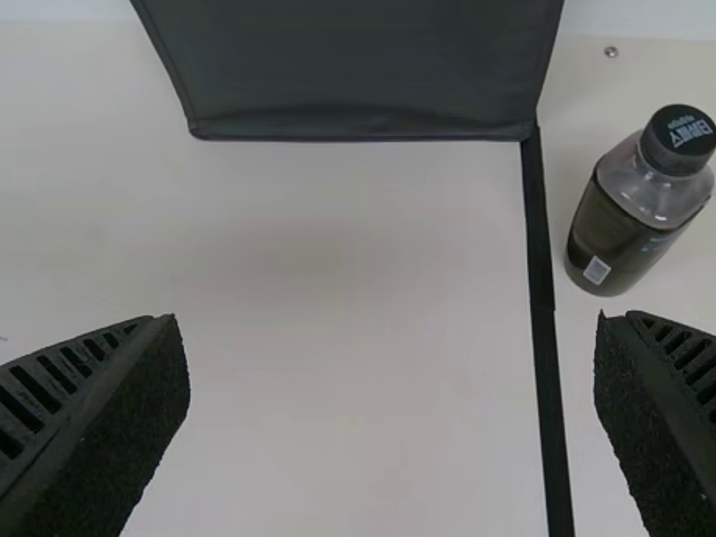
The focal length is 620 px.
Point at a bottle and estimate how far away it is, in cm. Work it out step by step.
Location: (649, 183)
Opposite edges: (597, 162), (681, 232)
Span in the image = sqrt((681 - 597)**2 + (232 - 162)**2) = 109 px
Actual span ~ 6.8 cm
Depth = focal length * actual span / span in the image = 620 * 6.8 / 109 = 38.7 cm
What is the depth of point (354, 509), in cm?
40.6
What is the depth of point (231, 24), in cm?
41.6
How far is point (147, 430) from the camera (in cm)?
10.0
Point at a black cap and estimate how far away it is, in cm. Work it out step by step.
Location: (680, 135)
Opposite edges: (659, 171), (698, 109)
Span in the image = sqrt((698 - 659)**2 + (171 - 109)**2) = 73 px
Actual span ~ 4.1 cm
Depth = focal length * actual span / span in the image = 620 * 4.1 / 73 = 34.8 cm
